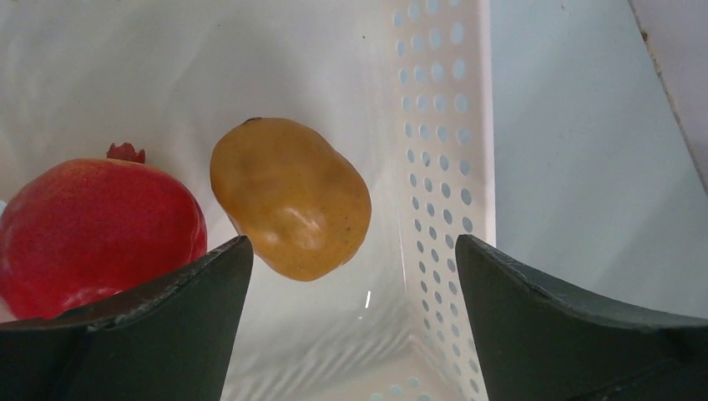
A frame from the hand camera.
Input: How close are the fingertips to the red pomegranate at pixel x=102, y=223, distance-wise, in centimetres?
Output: Roughly 9.1 cm.
